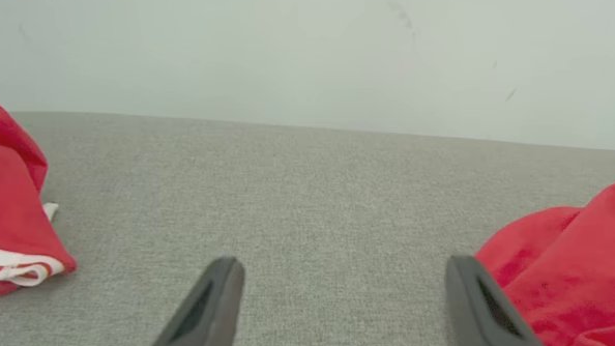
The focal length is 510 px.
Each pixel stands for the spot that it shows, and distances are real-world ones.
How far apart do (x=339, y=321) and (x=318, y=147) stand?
0.587 feet

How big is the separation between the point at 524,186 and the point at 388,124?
12.11 inches

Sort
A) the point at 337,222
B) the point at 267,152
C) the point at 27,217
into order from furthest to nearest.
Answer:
the point at 267,152 > the point at 337,222 > the point at 27,217

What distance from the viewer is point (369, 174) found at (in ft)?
1.164

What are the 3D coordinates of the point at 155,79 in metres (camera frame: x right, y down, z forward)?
(-0.177, -0.109, 0.608)

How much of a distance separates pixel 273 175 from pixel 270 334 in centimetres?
13.8

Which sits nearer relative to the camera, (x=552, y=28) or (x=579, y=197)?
(x=579, y=197)

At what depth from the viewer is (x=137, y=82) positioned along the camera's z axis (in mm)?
610

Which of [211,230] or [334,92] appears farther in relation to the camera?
[334,92]

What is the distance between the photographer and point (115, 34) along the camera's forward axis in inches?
22.91

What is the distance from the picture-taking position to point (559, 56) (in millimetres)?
624

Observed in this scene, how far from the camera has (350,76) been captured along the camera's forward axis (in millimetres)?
620

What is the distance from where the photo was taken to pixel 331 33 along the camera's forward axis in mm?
594

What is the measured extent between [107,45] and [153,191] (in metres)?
0.338

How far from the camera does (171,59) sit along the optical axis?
1.962ft

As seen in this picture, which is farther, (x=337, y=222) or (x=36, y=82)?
(x=36, y=82)

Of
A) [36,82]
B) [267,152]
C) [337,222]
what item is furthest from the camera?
[36,82]

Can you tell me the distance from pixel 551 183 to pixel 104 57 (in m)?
0.490

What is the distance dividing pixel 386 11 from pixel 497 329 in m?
0.551

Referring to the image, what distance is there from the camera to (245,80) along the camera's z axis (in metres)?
0.615

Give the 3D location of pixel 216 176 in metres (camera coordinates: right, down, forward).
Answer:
(-0.060, 0.003, 0.339)

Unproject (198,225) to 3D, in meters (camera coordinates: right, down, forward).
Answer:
(-0.061, 0.030, 0.288)

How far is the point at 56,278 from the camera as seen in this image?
0.246 m
